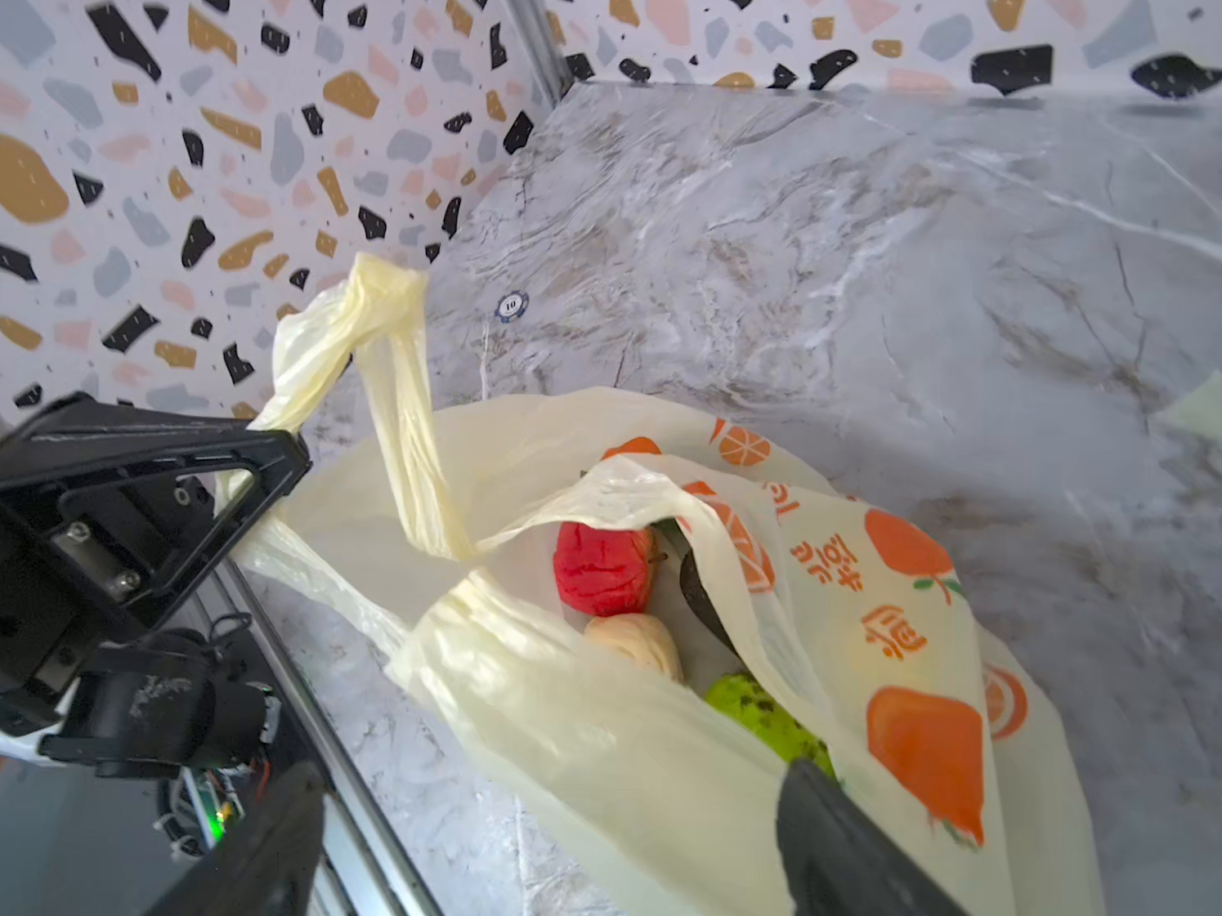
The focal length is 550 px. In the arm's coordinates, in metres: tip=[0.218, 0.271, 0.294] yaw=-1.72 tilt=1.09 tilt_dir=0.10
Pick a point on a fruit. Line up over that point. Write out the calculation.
Fruit: at (602, 568)
Spot straight below the gripper: (757, 829)
Error right in the image ≈ -0.058 m
Error up in the image ≈ 0.131 m
Image right, in the arm's axes = (cos(yaw), sin(yaw)) = (cos(-1.72), sin(-1.72)) = (-0.149, -0.989)
Image up, in the arm's axes = (-sin(yaw), cos(yaw)) = (0.989, -0.149)
Move = error right × image right + error up × image up = -0.058 × (-0.149, -0.989) + 0.131 × (0.989, -0.149) = (0.138, 0.038) m
Goal = tip + move = (0.218, 0.271) + (0.138, 0.038) = (0.356, 0.309) m
Distance to move = √(0.138² + 0.038²) = 0.143 m
Lined up before the move (within 0.02 m)? 0.143 ≥ 0.02, so no
